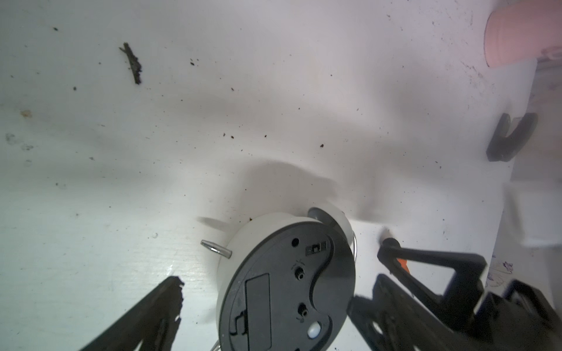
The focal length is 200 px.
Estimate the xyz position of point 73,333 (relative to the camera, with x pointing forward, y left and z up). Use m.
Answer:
(0.133, 0.138, -0.102)

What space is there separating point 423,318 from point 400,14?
30.8 centimetres

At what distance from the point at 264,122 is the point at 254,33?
0.225 ft

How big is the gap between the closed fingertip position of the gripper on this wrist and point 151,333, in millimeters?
53

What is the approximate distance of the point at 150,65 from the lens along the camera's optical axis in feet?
0.44

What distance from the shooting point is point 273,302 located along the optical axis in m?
0.14

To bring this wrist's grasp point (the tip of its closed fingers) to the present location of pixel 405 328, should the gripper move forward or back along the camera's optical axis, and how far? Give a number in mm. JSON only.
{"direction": "back", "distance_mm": 23}

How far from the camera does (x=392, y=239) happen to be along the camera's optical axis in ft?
0.86

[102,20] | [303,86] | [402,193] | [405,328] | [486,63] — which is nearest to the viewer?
[405,328]

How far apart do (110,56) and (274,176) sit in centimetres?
14.1

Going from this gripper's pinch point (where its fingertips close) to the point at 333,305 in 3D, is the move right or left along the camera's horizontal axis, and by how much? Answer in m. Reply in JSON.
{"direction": "right", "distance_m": 0.046}

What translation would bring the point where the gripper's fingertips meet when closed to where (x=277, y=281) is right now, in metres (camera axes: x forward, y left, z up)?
(0.043, 0.000, -0.021)

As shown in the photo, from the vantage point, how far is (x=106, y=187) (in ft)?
0.43

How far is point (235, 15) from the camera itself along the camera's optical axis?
0.513 ft

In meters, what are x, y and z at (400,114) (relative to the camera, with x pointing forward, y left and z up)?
(0.264, -0.166, 0.074)

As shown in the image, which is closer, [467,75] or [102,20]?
[102,20]

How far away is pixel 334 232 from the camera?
0.15 metres

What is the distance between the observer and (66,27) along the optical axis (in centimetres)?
11.5

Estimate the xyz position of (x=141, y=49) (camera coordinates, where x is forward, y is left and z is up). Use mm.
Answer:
(132, 91, 78)

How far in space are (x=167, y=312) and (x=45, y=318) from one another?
11.3cm

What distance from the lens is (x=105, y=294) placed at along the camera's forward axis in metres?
0.14

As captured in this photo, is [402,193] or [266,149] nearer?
[266,149]

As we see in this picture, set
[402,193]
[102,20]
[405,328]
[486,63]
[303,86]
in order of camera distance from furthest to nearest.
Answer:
[486,63] > [402,193] > [303,86] > [102,20] > [405,328]

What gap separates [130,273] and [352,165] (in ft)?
0.75

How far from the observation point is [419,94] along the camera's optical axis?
27.8 cm

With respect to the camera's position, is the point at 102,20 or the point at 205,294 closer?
the point at 102,20

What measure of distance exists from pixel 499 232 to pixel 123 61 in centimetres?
85.6
